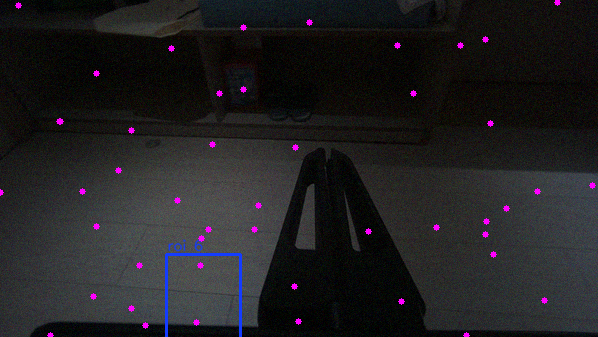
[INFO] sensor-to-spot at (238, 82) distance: 1.19 metres
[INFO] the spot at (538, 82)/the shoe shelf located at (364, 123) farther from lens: the spot at (538, 82)
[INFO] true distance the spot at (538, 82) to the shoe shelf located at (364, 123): 1.02 metres
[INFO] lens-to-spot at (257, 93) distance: 1.21 metres
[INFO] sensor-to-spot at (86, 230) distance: 0.92 metres
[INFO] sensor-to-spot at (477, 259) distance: 0.83 metres
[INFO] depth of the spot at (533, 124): 1.26 metres
